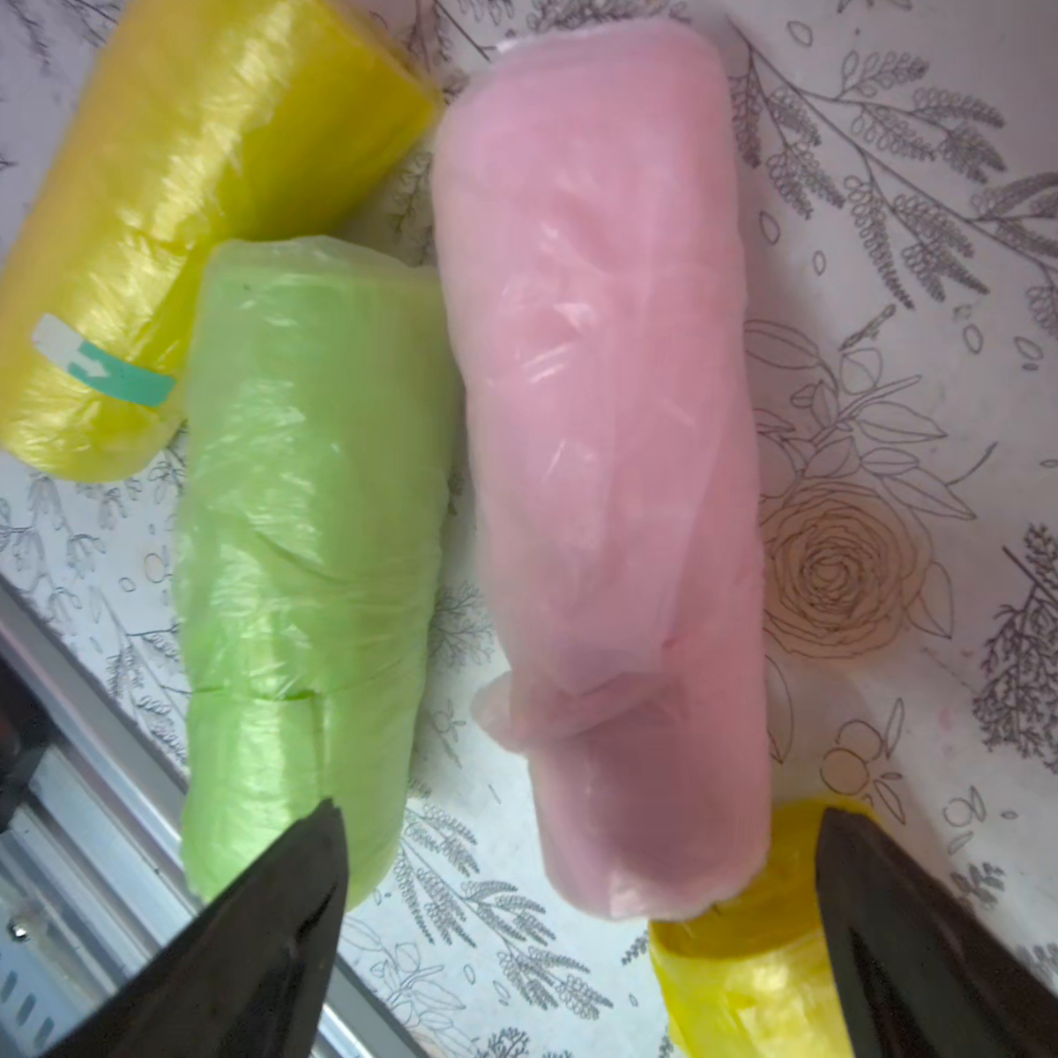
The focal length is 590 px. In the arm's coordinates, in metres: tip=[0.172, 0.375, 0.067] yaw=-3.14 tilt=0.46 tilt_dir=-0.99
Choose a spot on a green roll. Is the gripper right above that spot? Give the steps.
Green roll: pixel (308, 549)
Spot straight below the gripper: (592, 823)
Offset right in the image ≈ -0.059 m
Offset up in the image ≈ 0.042 m
Image right, in the arm's axes = (cos(yaw), sin(yaw)) = (cos(-3.14), sin(-3.14)) = (-1.000, -0.002)
Image up, in the arm's axes = (-sin(yaw), cos(yaw)) = (0.002, -1.000)
Move = offset right × image right + offset up × image up = -0.059 × (-1.000, -0.002) + 0.042 × (0.002, -1.000) = (0.059, -0.042) m
Goal = tip + move = (0.172, 0.375) + (0.059, -0.042) = (0.231, 0.333) m
Distance to move = √(0.059² + (-0.042)²) = 0.072 m
Lined up (within 0.02 m)? 0.072 ≥ 0.02, so no
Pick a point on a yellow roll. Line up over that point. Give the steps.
Yellow roll: pixel (737, 961)
Spot straight below the gripper: (592, 823)
Offset right in the image ≈ 0.026 m
Offset up in the image ≈ -0.027 m
Image right, in the arm's axes = (cos(yaw), sin(yaw)) = (cos(-3.14), sin(-3.14)) = (-1.000, -0.002)
Image up, in the arm's axes = (-sin(yaw), cos(yaw)) = (0.002, -1.000)
Move = offset right × image right + offset up × image up = 0.026 × (-1.000, -0.002) + (-0.027) × (0.002, -1.000) = (-0.026, 0.027) m
Goal = tip + move = (0.172, 0.375) + (-0.026, 0.027) = (0.146, 0.402) m
Distance to move = √((-0.026)² + 0.027²) = 0.037 m
Lined up before moving (within 0.02 m)? 0.037 ≥ 0.02, so no
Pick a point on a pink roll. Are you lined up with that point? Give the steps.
Pink roll: pixel (600, 458)
Spot straight below the gripper: (592, 823)
Offset right in the image ≈ 0.001 m
Offset up in the image ≈ 0.060 m
Image right, in the arm's axes = (cos(yaw), sin(yaw)) = (cos(-3.14), sin(-3.14)) = (-1.000, -0.002)
Image up, in the arm's axes = (-sin(yaw), cos(yaw)) = (0.002, -1.000)
Move = offset right × image right + offset up × image up = 0.001 × (-1.000, -0.002) + 0.060 × (0.002, -1.000) = (-0.001, -0.060) m
Goal = tip + move = (0.172, 0.375) + (-0.001, -0.060) = (0.171, 0.315) m
Distance to move = √((-0.001)² + (-0.060)²) = 0.060 m
Lined up (within 0.02 m)? 0.060 ≥ 0.02, so no
